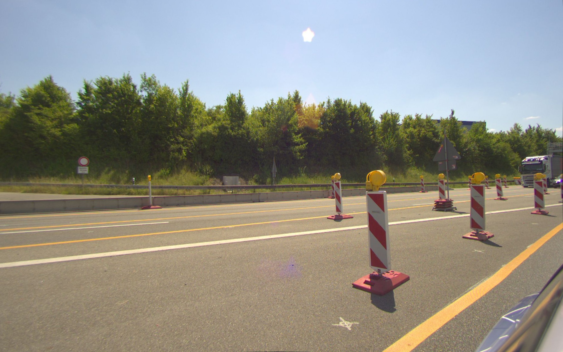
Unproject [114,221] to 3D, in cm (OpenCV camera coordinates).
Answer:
(-531, 150, 944)

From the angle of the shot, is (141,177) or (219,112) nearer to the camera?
(141,177)

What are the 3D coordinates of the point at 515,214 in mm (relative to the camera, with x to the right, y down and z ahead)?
(8560, 1470, 10505)

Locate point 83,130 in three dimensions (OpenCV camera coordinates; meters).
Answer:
(-20.87, -4.36, 31.21)

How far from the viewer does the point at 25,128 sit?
2986 cm

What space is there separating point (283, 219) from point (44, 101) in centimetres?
3425

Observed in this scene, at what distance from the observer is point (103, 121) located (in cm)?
3249

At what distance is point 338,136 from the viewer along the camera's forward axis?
39.0 metres

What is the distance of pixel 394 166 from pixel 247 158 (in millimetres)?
23455

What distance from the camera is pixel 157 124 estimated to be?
107ft

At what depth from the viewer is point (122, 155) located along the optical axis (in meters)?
30.7

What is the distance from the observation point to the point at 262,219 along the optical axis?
31.9 ft

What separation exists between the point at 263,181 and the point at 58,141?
846 inches

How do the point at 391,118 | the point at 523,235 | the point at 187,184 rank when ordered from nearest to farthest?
1. the point at 523,235
2. the point at 187,184
3. the point at 391,118

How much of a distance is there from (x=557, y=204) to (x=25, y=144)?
4265 centimetres

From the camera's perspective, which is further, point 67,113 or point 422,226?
point 67,113

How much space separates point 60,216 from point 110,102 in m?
25.6

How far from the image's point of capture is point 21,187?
24.6 m

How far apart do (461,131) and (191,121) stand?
48552 mm

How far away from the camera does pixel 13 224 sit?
8.84m

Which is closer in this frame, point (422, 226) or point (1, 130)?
point (422, 226)

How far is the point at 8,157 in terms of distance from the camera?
2978cm

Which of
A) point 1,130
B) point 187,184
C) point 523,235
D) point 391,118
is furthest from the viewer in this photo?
point 391,118
